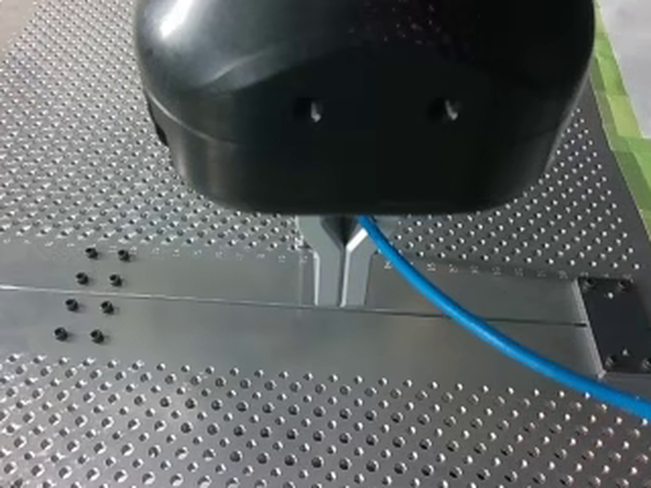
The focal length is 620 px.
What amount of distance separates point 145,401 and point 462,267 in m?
0.31

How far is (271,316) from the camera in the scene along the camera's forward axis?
1.747ft

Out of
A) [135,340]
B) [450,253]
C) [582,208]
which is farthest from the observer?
[582,208]

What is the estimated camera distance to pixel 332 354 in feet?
1.68

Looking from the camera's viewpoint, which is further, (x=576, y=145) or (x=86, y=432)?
(x=576, y=145)

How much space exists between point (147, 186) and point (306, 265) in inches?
7.63

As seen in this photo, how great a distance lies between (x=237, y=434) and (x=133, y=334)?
0.415ft

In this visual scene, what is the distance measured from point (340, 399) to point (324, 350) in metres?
0.05

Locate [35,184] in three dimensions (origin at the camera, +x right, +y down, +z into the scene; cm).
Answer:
(-29.8, -6.2, 62.6)

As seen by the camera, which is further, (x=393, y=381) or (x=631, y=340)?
(x=631, y=340)

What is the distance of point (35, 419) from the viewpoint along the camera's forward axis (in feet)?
1.50

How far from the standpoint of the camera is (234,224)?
0.60 metres

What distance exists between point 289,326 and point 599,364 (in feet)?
0.84

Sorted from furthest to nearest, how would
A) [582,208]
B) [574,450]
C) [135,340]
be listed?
1. [582,208]
2. [135,340]
3. [574,450]

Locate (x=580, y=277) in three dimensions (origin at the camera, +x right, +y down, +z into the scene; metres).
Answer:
(0.231, 0.031, 0.576)

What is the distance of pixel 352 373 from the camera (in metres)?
0.50

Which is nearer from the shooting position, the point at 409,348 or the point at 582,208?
the point at 409,348

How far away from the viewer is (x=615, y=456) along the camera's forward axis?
47.2 centimetres

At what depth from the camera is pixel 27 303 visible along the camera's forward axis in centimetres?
52.6

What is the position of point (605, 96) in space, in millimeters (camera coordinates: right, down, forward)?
(339, -179, 778)

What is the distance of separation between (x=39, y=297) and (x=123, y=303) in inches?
2.90

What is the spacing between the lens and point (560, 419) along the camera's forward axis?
48.6 centimetres

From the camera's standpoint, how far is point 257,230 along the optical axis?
599 millimetres
